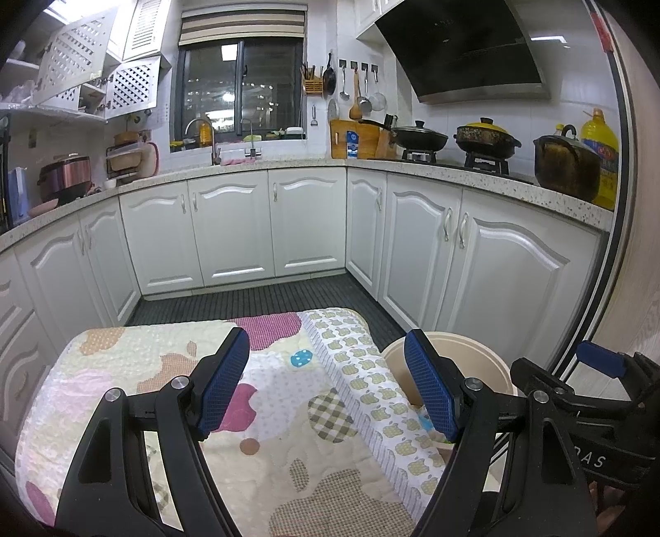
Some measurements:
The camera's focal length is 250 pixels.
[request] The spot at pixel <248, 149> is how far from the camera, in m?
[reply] 1.635 m
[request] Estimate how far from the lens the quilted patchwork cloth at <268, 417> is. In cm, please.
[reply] 24.6 cm
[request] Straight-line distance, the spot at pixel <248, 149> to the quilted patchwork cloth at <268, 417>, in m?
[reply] 1.805 m
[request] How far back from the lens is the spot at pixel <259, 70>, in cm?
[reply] 157.4 cm
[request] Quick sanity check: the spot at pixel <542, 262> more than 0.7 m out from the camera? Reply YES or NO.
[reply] NO
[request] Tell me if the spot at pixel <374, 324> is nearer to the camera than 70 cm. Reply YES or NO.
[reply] NO
